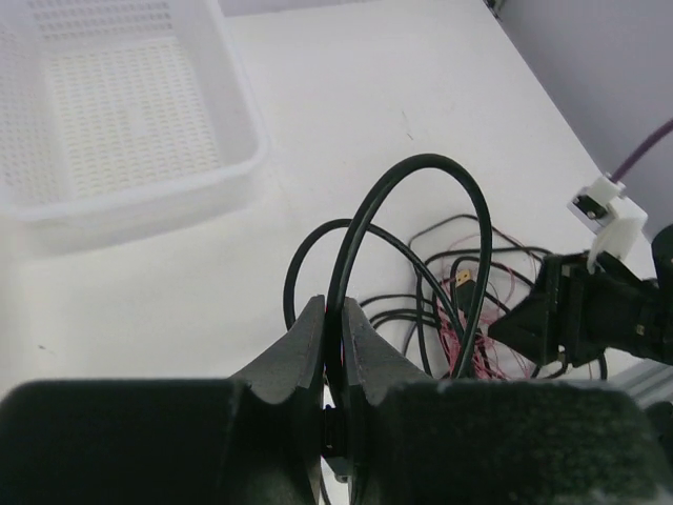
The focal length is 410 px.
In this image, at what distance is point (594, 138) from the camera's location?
0.708 meters

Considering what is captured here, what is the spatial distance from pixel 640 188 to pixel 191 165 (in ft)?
2.330

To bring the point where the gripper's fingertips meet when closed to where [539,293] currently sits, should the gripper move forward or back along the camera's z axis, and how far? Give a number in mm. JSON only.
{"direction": "forward", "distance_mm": 211}

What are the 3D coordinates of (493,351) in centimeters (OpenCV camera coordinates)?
(20.7, 10.9, 49.8)

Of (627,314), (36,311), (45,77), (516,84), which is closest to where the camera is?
(627,314)

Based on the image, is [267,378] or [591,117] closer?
[267,378]

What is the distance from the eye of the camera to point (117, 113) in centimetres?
53.6

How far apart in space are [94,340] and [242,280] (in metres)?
0.167

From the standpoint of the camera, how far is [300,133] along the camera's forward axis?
578 mm

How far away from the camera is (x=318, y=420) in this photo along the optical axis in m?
0.088

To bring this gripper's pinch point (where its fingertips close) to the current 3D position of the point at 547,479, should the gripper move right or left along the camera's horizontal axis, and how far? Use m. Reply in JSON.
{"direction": "right", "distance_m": 0.017}

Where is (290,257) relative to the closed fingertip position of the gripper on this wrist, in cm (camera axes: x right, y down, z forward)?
(-4.2, -2.5, 35.7)

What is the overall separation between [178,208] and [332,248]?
0.641 ft

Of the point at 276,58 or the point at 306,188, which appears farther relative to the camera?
the point at 276,58

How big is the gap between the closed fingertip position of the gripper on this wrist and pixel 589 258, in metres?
0.285

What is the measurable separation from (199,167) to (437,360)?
382mm

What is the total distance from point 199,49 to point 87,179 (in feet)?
0.764

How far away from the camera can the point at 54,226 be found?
474mm

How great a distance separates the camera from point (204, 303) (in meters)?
0.470

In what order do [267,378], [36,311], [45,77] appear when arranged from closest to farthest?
[267,378]
[36,311]
[45,77]

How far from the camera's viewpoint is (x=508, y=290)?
53.5 centimetres

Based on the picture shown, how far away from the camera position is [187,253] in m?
0.489

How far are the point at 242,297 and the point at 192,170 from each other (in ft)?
0.585

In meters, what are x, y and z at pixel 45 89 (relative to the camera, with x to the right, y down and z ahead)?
(-0.357, -0.223, 0.526)

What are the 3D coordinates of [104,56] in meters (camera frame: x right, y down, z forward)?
(-0.305, -0.288, 0.567)

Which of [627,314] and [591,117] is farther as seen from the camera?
[591,117]

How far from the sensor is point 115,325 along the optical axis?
0.447 m
